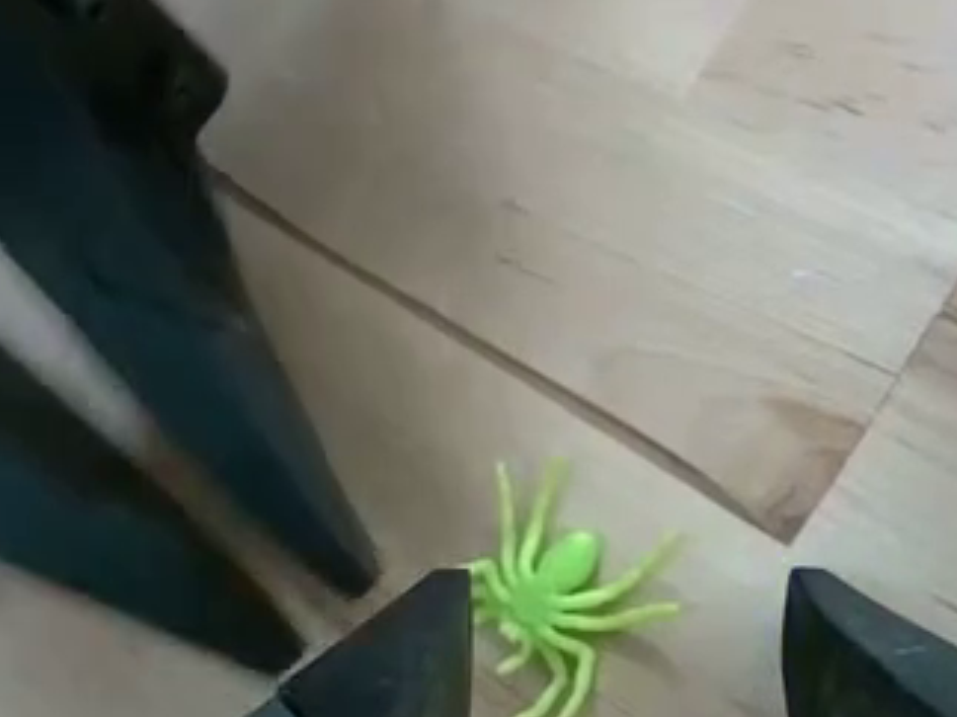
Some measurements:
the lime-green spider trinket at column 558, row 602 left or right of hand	left
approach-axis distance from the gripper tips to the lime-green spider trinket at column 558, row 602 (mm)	14
